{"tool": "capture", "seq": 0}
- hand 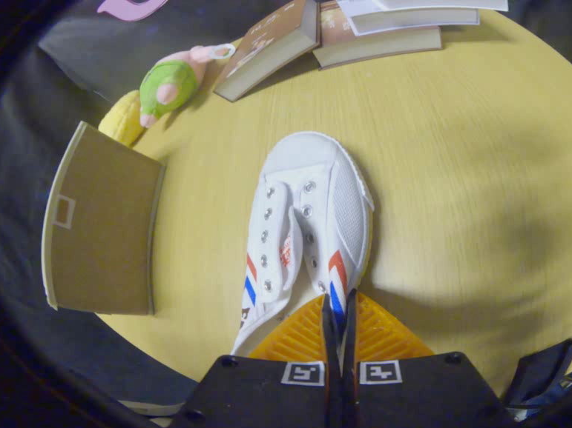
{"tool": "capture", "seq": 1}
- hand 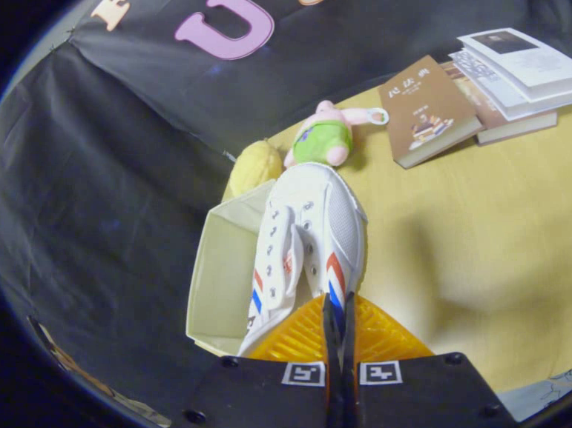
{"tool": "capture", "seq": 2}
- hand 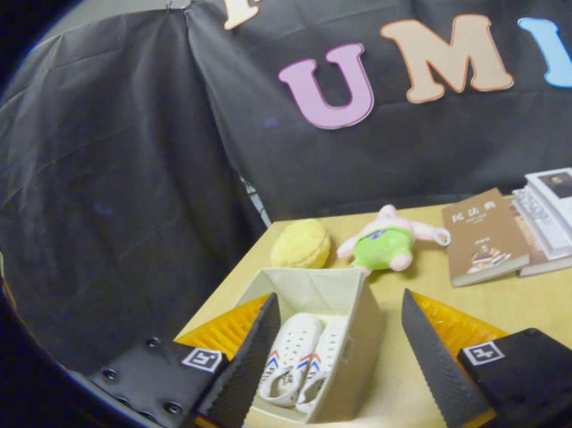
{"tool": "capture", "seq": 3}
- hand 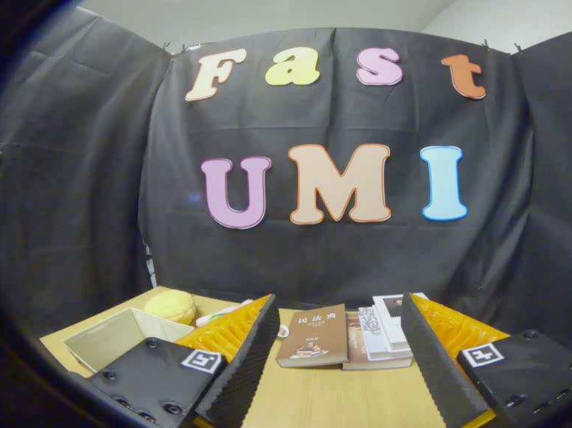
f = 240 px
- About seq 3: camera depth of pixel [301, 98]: 86.9 cm
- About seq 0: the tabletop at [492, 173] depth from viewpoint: 13.8 cm
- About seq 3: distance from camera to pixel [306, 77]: 85.4 cm
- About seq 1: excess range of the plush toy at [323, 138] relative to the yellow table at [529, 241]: 24.3 cm
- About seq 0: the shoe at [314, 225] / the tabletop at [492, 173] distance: 15.1 cm
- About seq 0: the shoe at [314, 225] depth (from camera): 15.8 cm
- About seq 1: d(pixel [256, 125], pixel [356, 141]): 53.4 cm
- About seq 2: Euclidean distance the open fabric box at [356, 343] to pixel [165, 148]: 87.9 cm
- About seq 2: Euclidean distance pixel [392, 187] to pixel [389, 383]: 70.8 cm
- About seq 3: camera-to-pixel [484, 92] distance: 63.9 cm
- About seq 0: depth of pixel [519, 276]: 11.4 cm
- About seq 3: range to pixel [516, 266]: 62.1 cm
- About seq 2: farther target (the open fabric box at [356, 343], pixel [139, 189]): Pixel [139, 189]
